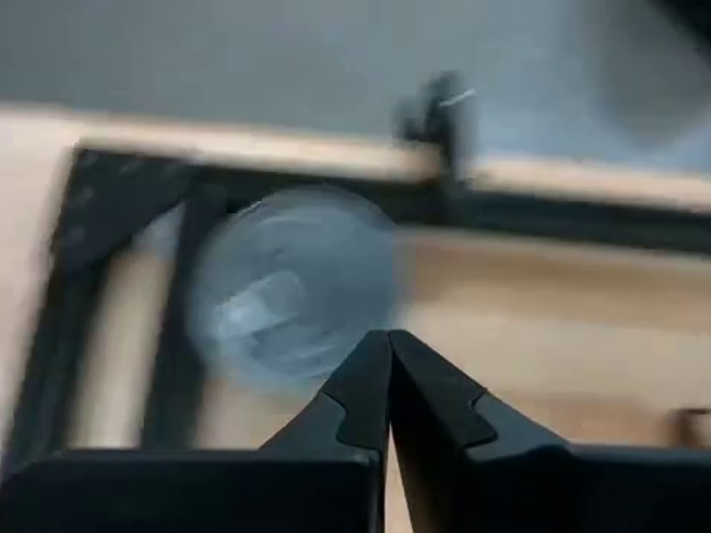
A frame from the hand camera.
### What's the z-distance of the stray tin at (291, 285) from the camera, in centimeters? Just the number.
21.7

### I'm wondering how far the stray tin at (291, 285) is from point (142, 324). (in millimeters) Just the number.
75

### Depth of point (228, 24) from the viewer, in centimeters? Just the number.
102.4

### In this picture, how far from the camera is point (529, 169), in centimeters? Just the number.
25.0

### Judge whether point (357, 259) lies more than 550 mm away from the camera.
no

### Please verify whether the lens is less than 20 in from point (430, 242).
yes

